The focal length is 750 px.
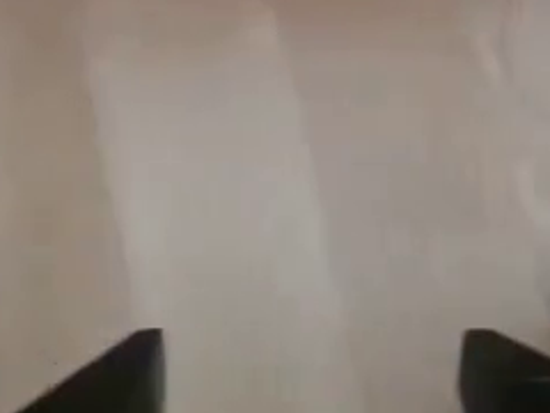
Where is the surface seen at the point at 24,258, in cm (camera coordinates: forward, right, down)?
(16.6, -5.7, 1.2)

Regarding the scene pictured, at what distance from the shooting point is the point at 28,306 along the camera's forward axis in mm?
164

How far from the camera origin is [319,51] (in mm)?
180

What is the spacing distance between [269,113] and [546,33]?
0.232 feet

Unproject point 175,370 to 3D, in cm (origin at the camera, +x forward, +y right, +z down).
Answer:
(16.3, -2.2, 3.7)

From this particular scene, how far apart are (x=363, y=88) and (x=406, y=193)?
2.7 centimetres

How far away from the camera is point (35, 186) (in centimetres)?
17.0

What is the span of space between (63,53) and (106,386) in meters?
0.114

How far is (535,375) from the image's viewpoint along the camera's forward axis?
0.089m

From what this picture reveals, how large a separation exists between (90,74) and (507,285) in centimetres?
10.9

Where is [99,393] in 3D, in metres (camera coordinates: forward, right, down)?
(0.080, -0.019, 0.020)

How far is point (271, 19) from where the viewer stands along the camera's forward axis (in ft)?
0.593

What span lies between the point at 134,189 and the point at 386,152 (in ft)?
0.195

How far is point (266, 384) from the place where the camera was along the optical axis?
163mm

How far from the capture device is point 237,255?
0.555 ft

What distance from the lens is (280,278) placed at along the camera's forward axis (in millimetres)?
169

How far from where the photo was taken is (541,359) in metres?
0.095
